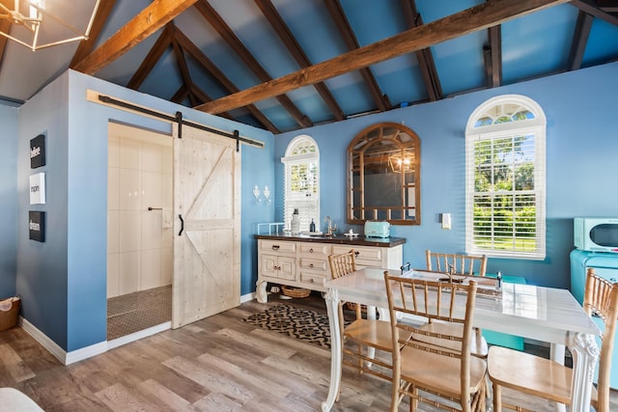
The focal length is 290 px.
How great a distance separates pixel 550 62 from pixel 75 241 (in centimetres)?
510

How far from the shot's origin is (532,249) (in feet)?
10.1

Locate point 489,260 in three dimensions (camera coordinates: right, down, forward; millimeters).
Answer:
(2078, 624, 3322)

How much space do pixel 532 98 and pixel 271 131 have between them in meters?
3.66

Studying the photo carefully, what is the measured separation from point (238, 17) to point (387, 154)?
2.52m

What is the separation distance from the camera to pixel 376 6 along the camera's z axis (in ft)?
9.70

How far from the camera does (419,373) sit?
161 centimetres

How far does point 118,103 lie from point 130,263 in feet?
9.51

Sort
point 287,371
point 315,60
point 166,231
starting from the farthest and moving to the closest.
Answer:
1. point 166,231
2. point 315,60
3. point 287,371

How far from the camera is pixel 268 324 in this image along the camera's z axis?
11.5 ft

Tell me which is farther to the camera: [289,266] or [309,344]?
[289,266]

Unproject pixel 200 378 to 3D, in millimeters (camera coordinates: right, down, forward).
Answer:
(-910, 1448, 2412)

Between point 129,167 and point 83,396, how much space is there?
3.57 meters

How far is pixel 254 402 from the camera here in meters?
2.11

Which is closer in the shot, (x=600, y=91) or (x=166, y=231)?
(x=600, y=91)

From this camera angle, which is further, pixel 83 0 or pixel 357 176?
pixel 357 176

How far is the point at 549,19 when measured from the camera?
2.70m

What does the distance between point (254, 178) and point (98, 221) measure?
2.24 m

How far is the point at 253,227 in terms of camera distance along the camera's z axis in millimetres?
4629

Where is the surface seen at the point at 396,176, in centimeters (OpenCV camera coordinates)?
(118, -41, 390)

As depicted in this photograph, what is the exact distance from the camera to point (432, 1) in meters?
2.77

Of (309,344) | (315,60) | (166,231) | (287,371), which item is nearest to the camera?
(287,371)

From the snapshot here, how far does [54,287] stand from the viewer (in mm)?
2850
